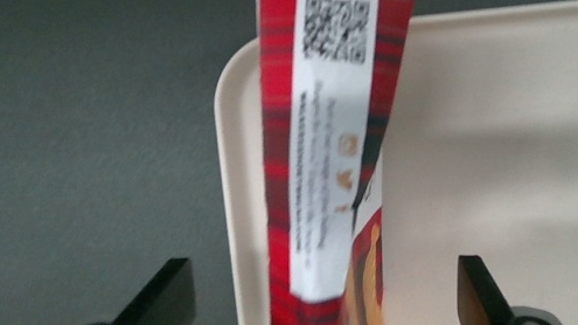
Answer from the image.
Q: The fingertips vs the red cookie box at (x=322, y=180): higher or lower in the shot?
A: lower
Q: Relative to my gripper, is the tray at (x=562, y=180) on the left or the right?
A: right
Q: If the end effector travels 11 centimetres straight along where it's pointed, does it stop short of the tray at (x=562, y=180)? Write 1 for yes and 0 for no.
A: 0
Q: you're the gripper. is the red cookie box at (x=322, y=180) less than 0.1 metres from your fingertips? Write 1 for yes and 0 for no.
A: 1
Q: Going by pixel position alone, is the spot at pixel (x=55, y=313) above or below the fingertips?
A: below
